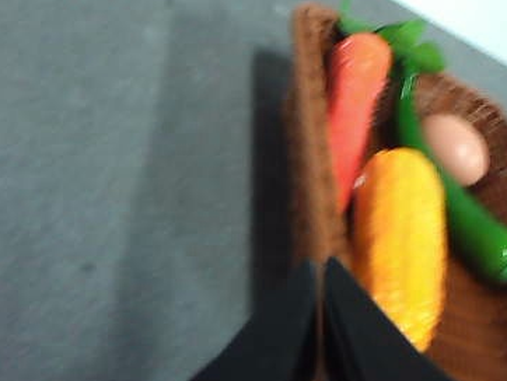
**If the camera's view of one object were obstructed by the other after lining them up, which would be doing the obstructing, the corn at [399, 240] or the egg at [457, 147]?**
The corn.

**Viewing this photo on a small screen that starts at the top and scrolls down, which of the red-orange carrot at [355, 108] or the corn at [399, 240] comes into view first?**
The red-orange carrot.

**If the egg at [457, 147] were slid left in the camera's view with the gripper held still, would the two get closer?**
Yes.

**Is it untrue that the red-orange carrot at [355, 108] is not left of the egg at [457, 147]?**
Yes.

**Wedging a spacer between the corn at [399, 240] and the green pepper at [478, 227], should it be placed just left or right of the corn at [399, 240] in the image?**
Right.

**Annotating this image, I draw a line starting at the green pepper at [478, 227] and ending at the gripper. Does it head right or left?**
Left.

